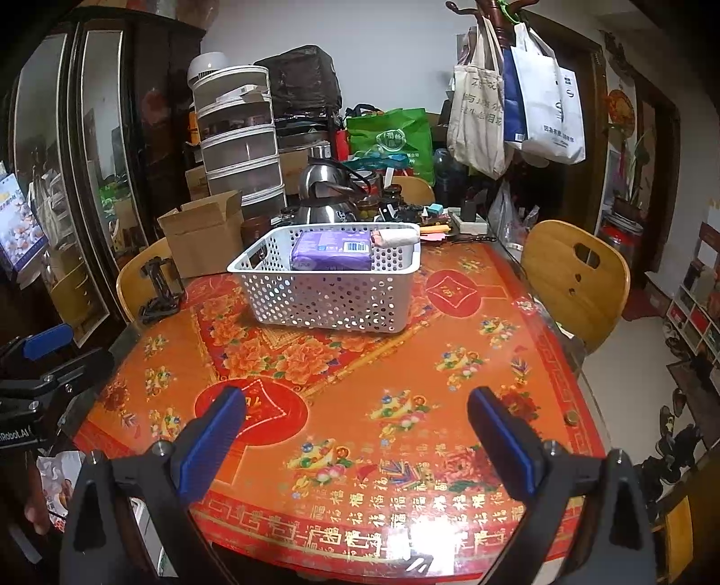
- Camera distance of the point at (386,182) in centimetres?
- 110 centimeters
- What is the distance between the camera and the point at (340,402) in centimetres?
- 34 centimeters
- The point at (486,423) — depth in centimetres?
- 9 centimeters
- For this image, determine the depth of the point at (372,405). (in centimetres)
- 33 centimeters
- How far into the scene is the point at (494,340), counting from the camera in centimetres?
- 40 centimeters
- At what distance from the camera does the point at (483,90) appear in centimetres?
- 59 centimeters
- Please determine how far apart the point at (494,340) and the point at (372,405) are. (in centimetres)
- 22 centimeters
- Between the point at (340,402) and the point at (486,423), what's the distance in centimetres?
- 27 centimeters
